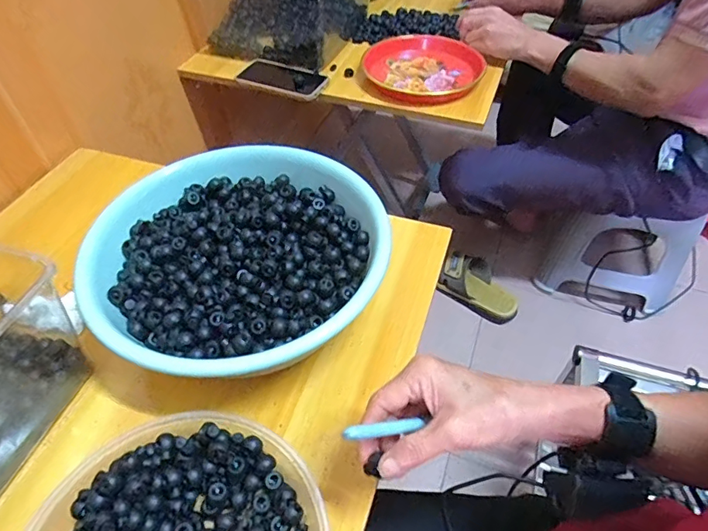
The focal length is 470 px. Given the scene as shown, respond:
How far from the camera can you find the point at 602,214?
928 mm

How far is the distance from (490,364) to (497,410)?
81.7 cm

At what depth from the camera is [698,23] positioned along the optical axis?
65.2cm

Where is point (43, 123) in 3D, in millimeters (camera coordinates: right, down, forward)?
(-458, -209, 689)

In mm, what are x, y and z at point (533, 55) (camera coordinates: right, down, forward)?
(314, -366, 814)

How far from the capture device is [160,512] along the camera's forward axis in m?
0.37

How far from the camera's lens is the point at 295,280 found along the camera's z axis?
1.515 ft

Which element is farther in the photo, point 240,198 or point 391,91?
point 391,91

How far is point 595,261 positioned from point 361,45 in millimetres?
689

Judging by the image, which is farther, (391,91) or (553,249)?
(553,249)

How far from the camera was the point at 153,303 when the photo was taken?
1.505 feet

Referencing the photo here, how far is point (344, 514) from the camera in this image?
39.2 centimetres

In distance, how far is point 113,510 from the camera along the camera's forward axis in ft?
1.19

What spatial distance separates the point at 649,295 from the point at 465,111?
2.154 feet

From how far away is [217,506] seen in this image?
1.255ft

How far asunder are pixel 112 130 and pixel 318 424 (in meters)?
0.66

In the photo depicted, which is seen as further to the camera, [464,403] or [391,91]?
[391,91]

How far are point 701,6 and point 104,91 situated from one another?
0.91 m

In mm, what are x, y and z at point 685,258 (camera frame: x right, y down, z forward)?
(712, -14, 1003)

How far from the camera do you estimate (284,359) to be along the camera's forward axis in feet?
1.30

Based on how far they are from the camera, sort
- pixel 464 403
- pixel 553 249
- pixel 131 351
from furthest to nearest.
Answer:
1. pixel 553 249
2. pixel 131 351
3. pixel 464 403

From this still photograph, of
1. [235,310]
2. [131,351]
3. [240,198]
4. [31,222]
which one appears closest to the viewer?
[131,351]

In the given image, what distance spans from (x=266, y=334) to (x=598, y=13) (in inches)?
43.92
